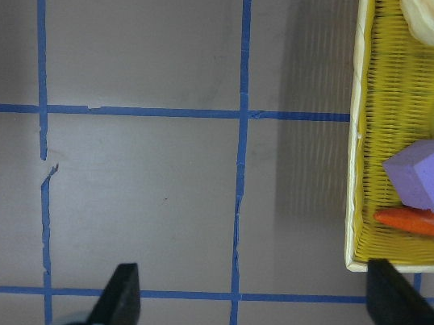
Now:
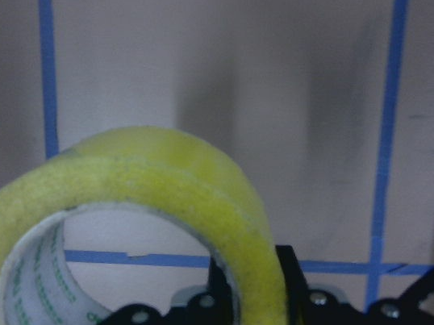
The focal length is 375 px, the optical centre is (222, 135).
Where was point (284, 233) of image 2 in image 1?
[187, 91]
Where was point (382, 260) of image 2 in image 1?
[250, 108]
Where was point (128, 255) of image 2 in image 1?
[90, 108]
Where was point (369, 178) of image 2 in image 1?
[237, 54]
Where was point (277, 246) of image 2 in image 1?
on the gripper
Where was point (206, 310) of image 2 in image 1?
on the gripper
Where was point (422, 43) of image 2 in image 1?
out of view
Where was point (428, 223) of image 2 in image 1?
[277, 83]
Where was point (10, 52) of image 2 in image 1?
out of view
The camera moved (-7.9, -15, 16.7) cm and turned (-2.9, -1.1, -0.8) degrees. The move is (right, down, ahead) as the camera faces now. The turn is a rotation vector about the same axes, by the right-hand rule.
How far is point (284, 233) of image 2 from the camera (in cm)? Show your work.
In image 1: (187, 91)
Lens distortion: small
With the camera's turn undone = (187, 91) rotated by (2.9, 1.1, 0.8) degrees = (195, 71)
Shift in y = 71 - 233 = -162 px
Pixels from centre = 71 - 135 = -64 px
Depth = (focal length · move down - pixels from centre · move ahead) / shift = (375 · (-15) - (-64) · 16.7) / (-162) = (-5625 - (-1068.8)) / (-162) = -4556.2 / (-162) = 28.1 cm
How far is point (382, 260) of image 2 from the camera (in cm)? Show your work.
In image 1: (250, 108)
Lens distortion: small
With the camera's turn undone = (250, 108) rotated by (2.9, 1.1, 0.8) degrees = (258, 89)
Shift in y = 89 - 260 = -171 px
Pixels from centre = 89 - 135 = -46 px
Depth = (focal length · move down - pixels from centre · move ahead) / shift = (375 · (-15) - (-46) · 16.7) / (-171) = (-5625 - (-768.2)) / (-171) = -4856.8 / (-171) = 28.4 cm
